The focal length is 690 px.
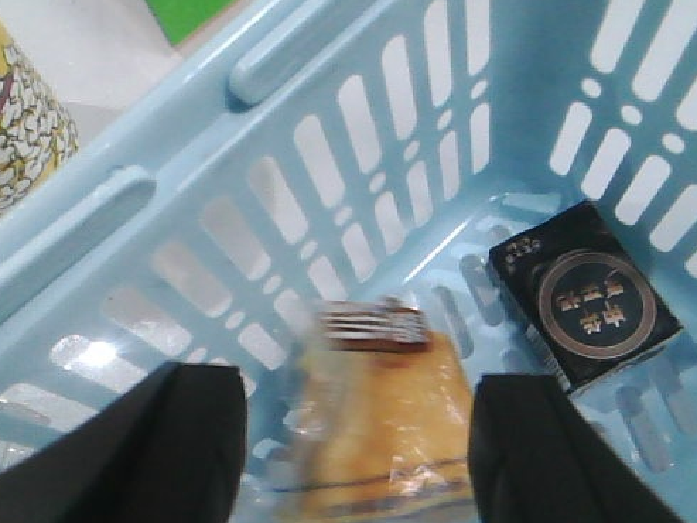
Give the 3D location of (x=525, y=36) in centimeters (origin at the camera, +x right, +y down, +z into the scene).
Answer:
(6.9, -8.8, 26.9)

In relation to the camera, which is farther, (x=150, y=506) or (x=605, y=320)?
(x=605, y=320)

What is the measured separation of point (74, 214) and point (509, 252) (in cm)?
20.2

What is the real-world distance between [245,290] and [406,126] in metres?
0.09

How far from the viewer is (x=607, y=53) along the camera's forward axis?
9.76 inches

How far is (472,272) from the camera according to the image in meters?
0.34

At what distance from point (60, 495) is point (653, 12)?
22.1cm

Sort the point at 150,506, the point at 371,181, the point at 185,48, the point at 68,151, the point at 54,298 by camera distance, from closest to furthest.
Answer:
the point at 150,506 → the point at 54,298 → the point at 371,181 → the point at 68,151 → the point at 185,48

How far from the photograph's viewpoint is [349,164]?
0.26 metres

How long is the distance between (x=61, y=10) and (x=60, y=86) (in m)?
0.06

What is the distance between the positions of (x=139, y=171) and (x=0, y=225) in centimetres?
3.5

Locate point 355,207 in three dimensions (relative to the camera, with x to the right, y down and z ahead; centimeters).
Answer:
(0.3, -2.2, 28.2)

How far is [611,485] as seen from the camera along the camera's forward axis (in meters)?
0.09

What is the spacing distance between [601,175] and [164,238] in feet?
0.64

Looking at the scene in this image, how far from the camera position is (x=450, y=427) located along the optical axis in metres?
0.27

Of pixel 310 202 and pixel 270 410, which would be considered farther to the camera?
pixel 270 410

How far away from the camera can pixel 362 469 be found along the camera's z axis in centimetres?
26.3

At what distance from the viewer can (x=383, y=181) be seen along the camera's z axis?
0.933 feet

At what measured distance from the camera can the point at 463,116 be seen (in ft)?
0.95

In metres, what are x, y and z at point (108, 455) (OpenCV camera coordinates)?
(-0.029, 0.024, 0.086)

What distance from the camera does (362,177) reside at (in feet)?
0.89

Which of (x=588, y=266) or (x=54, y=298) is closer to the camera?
(x=54, y=298)

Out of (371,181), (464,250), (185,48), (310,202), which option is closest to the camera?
(310,202)
